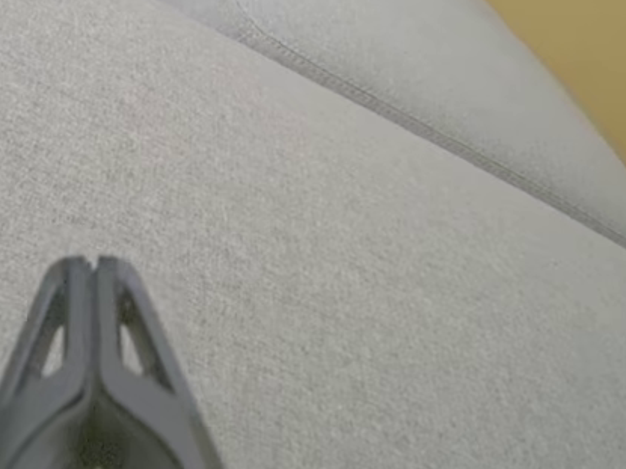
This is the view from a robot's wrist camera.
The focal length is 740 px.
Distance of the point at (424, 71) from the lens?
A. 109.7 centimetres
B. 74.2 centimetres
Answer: B
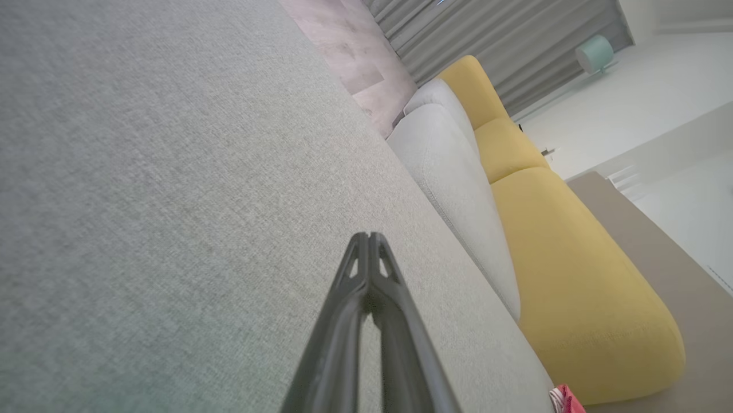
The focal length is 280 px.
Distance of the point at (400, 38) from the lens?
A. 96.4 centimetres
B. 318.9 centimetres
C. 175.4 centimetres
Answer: B
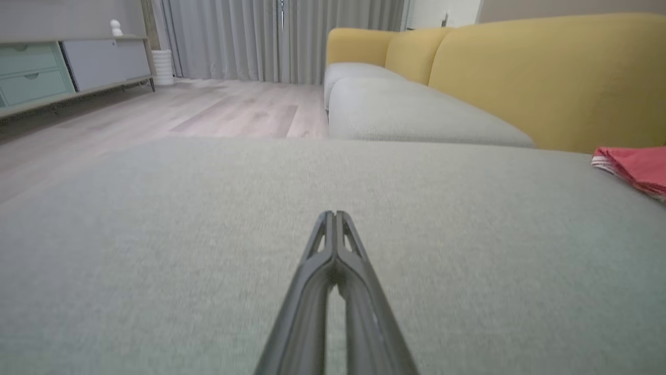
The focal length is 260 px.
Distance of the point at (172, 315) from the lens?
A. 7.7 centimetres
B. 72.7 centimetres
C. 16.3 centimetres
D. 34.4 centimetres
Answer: C
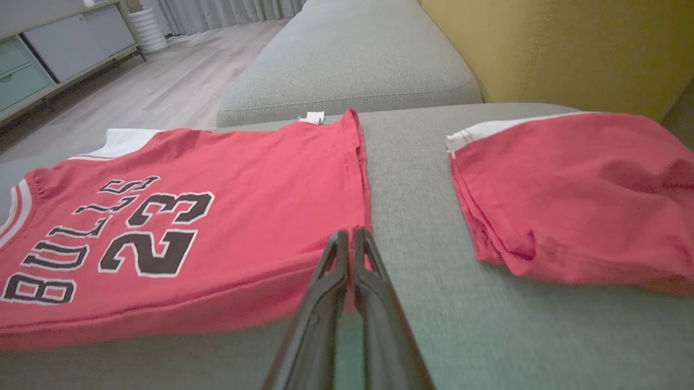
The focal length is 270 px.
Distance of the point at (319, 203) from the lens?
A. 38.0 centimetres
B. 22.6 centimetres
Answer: B
